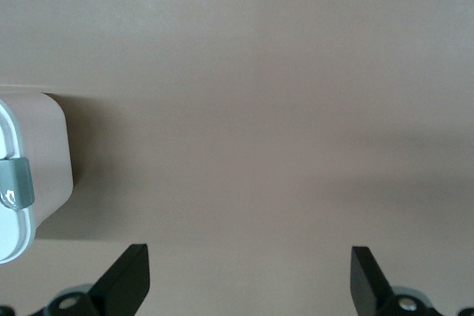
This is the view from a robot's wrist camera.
### How far does the hand have to reach forward to get level with the grey clip at <15, 183>?
Approximately 254 mm

### Relative to my gripper, is the grey clip at <15, 183> on the left or the right?
Left

